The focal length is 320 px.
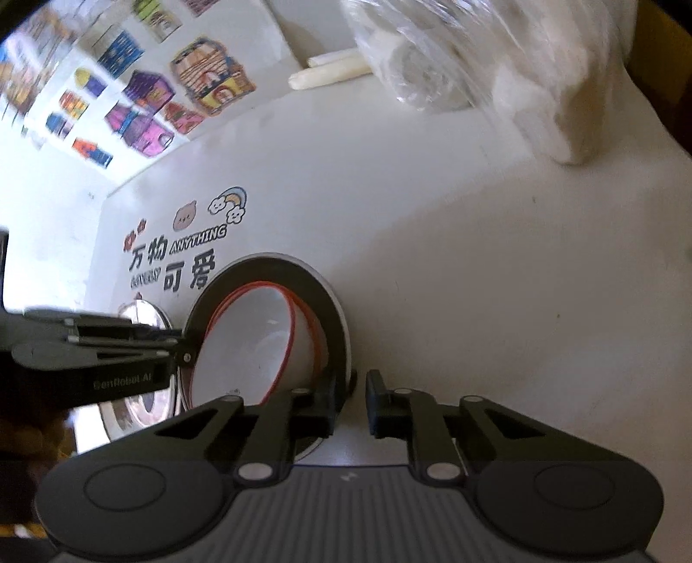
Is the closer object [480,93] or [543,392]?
[543,392]

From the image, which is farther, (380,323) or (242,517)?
(380,323)

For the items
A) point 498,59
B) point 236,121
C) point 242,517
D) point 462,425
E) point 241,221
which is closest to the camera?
point 242,517

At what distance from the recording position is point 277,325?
0.528 feet

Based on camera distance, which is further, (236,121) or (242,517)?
(236,121)

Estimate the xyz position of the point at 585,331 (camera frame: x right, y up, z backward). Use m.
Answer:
(0.142, -0.019, -0.153)

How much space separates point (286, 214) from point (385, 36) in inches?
6.66

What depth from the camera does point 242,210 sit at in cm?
28.5

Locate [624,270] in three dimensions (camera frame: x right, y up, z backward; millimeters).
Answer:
(177, 19, -149)

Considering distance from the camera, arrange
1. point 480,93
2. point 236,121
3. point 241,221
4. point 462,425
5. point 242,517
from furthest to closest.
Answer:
point 236,121
point 241,221
point 480,93
point 462,425
point 242,517

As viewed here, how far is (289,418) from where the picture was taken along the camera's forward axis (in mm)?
79

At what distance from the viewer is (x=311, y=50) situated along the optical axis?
267mm

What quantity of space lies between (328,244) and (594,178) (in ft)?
0.690

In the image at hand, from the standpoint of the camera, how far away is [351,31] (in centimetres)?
24.4

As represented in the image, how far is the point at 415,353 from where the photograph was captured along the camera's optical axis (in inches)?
7.57

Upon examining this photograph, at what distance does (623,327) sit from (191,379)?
0.883ft

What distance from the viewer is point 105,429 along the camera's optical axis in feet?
0.824

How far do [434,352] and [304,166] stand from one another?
7.73 inches

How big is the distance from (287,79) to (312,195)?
171 mm

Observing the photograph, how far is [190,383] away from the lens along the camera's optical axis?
175 mm

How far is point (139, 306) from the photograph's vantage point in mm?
268

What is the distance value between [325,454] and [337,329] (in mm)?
103

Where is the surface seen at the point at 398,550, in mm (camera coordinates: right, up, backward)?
(7, -37, -36)
